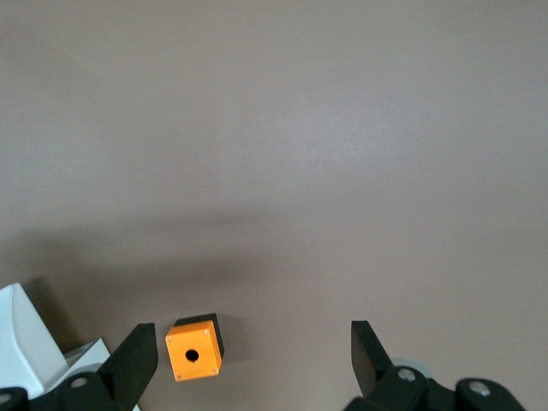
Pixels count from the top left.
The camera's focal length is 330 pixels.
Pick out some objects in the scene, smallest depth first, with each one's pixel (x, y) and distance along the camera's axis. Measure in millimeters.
white plastic object: [31, 360]; 454 mm
orange cube: [195, 348]; 522 mm

